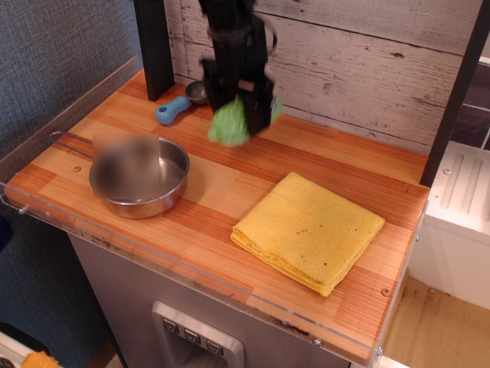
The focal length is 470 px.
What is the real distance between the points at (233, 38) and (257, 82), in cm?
4.5
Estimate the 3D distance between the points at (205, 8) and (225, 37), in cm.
3.6
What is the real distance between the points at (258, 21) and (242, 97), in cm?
7.4
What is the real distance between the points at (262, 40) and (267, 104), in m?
0.065
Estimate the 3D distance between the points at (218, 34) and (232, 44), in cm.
1.6
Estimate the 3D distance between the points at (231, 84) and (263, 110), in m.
0.045
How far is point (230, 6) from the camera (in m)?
0.409
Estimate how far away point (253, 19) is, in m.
0.441
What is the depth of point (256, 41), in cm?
44.9
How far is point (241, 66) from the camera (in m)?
0.448
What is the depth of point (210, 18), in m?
0.421
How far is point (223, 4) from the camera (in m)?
0.409
